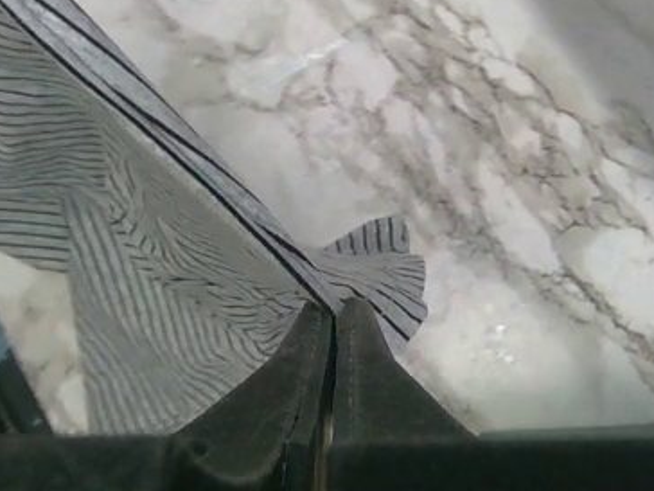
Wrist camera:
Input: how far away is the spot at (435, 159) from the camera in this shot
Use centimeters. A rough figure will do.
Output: ~41 centimeters.
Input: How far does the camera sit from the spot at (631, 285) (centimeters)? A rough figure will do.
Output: ~40 centimeters.
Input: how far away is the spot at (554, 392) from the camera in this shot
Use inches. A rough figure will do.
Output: ~16 inches.
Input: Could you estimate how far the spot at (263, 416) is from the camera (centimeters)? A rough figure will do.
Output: ~9 centimeters.
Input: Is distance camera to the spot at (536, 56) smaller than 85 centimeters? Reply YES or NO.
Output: YES.
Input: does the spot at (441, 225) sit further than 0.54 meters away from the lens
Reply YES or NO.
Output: NO.
